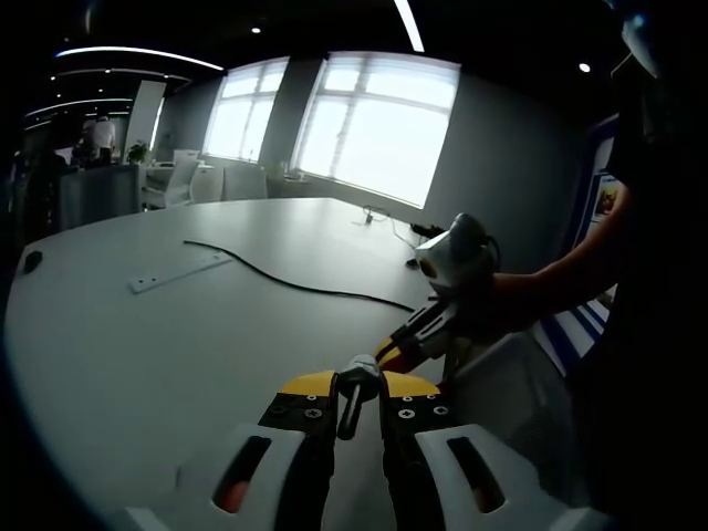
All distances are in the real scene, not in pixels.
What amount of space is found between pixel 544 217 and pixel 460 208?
2.978 feet

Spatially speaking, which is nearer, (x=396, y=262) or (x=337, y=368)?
(x=337, y=368)

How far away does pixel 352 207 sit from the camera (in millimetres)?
1960

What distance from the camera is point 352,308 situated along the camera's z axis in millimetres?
533

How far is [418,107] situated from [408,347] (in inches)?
105.92

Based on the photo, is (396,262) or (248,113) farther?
(248,113)

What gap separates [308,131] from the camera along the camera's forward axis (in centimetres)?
273.7

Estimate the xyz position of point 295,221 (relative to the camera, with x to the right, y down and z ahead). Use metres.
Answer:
(-0.295, -0.220, 1.078)

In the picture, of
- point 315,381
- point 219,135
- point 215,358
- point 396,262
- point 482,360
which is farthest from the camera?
point 219,135

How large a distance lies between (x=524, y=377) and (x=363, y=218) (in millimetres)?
1461

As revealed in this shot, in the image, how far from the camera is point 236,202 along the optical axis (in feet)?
3.72

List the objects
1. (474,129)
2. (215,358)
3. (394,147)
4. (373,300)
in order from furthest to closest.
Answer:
(394,147) > (474,129) > (373,300) > (215,358)

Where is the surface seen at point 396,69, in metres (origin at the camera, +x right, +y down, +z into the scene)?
(0.467, -2.386, 2.031)

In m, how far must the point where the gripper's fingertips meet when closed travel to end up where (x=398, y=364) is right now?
0.13

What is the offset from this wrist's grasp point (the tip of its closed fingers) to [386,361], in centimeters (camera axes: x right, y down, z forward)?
(2.8, 4.2, 12.1)

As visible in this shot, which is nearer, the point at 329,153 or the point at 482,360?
the point at 482,360

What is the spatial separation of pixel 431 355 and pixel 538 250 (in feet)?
7.76

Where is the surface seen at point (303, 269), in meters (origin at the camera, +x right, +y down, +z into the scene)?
(-0.151, 0.004, 0.642)

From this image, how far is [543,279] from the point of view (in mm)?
209

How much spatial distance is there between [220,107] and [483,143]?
486.3 cm

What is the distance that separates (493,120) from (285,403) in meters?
2.62

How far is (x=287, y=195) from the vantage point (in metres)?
2.60

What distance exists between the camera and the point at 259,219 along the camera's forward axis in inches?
37.74

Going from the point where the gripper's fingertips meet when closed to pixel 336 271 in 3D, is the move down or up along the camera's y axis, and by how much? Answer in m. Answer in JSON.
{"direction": "up", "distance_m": 0.048}

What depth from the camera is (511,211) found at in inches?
73.67

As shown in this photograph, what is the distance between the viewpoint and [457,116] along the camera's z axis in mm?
1855

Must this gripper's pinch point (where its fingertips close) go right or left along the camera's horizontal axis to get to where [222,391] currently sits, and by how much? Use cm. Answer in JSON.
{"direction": "left", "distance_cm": 18.3}
